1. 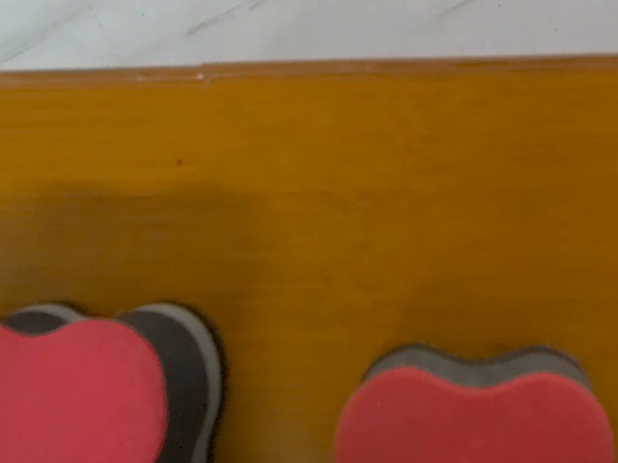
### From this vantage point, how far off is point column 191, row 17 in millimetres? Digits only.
271

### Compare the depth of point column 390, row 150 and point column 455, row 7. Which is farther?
point column 455, row 7

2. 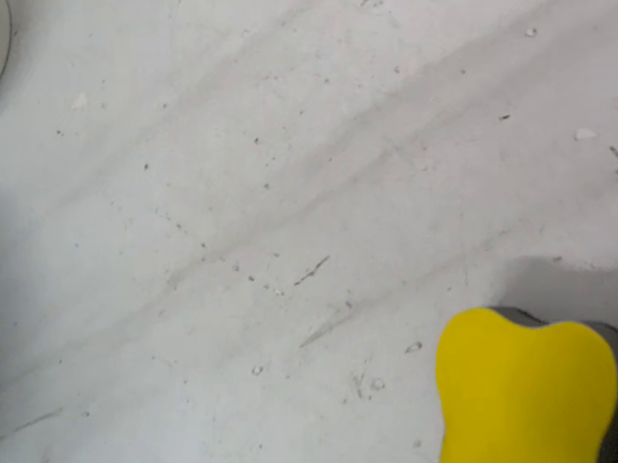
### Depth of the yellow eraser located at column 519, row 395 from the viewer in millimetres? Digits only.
117

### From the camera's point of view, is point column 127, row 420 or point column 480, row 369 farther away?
point column 127, row 420

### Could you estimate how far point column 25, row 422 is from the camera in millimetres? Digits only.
262

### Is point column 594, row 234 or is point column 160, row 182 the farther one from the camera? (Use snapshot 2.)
point column 160, row 182

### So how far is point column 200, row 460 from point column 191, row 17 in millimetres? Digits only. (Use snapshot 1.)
202

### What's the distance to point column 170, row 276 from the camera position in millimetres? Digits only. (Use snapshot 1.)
119

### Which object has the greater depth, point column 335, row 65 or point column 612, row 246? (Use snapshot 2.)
point column 335, row 65

